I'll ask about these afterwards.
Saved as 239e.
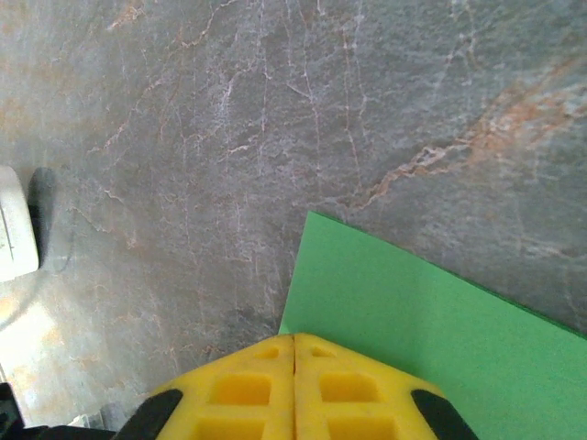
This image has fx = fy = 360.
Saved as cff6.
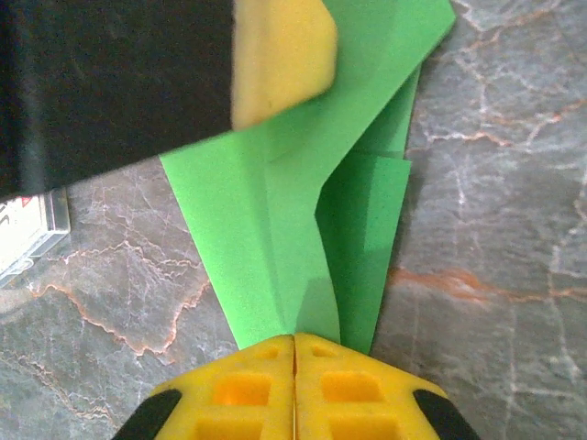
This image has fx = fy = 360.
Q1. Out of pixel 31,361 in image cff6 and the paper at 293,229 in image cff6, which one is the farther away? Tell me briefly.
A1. Pixel 31,361 in image cff6 is the farther one.

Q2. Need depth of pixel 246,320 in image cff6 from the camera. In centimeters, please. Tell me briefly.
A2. 10 centimeters.

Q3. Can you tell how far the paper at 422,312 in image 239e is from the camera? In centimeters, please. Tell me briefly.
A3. That's 7 centimeters.

